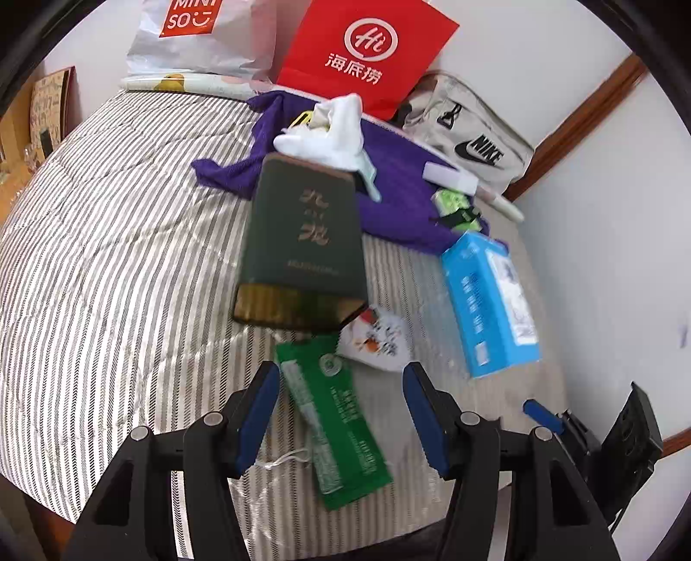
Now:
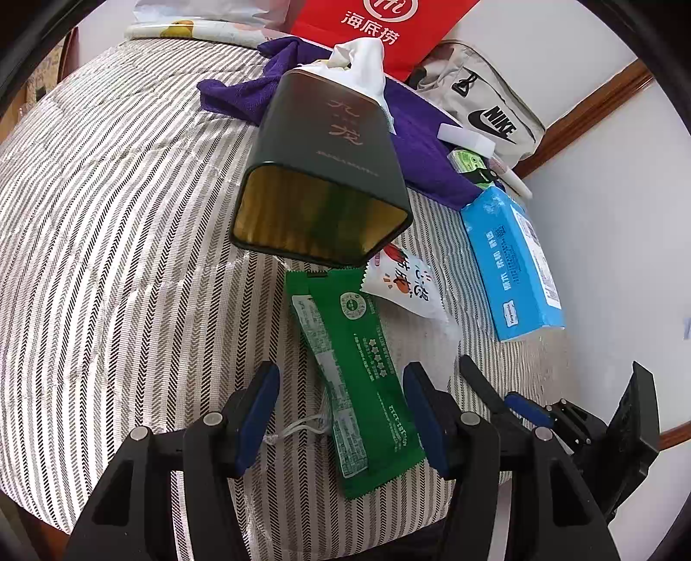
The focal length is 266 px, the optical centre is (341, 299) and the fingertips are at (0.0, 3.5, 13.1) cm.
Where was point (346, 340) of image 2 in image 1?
[324, 393]
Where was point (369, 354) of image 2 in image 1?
[343, 403]
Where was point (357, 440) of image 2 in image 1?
[333, 467]
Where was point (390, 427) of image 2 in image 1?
[360, 457]
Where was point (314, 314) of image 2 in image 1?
[299, 374]
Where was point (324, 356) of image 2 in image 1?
[306, 407]
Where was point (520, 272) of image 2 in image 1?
[491, 316]
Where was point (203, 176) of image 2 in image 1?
[205, 258]
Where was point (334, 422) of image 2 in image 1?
[315, 454]
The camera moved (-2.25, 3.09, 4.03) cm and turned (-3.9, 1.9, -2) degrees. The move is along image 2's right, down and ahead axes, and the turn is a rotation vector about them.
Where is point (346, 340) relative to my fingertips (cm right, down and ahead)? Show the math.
Same point in image 1: (324, 393)
Lens distortion: small
With the camera's turn undone = (324, 393) rotated by (3.9, -1.9, 2) degrees = (313, 373)
Disparity in x = 313 - 346 = -33 px
Pixels from centre = 313 - 341 = -28 px
Depth = (focal length × move right - pixels from centre × move ahead) / disparity = (266 × (-2.25) - (-28) × 4.03) / (-33) = (-598.5 - (-112.84)) / (-33) = -485.66 / (-33) = 14.7 cm
Right of the camera = (x - centre x) × depth / focal length = (346 - 341) × 14.7 / 266 = 0.3 cm
Down from the camera = (y - centre y) × depth / focal length = (340 - 299) × 14.7 / 266 = 2.3 cm
Offset = (right, down, depth) - fingertips = (0.3, 2.3, 14.7) - (0.0, 3.5, 13.1) = (0.3, -1.2, 1.6) cm
Between the fingers? no
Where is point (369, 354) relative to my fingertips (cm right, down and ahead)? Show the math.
Same point in image 1: (343, 403)
Lens distortion: small
With the camera's turn undone = (343, 403) rotated by (3.9, -1.9, 2) degrees = (331, 383)
Disparity in x = 331 - 369 = -38 px
Pixels from centre = 331 - 341 = -10 px
Depth = (focal length × move right - pixels from centre × move ahead) / disparity = (266 × (-2.25) - (-10) × 4.03) / (-38) = (-598.5 - (-40.3)) / (-38) = -558.2 / (-38) = 14.7 cm
Right of the camera = (x - centre x) × depth / focal length = (369 - 341) × 14.7 / 266 = 1.5 cm
Down from the camera = (y - centre y) × depth / focal length = (354 - 299) × 14.7 / 266 = 3.0 cm
Offset = (right, down, depth) - fingertips = (1.5, 3.0, 14.7) - (0.0, 3.5, 13.1) = (1.5, -0.5, 1.6) cm
Between the fingers? no
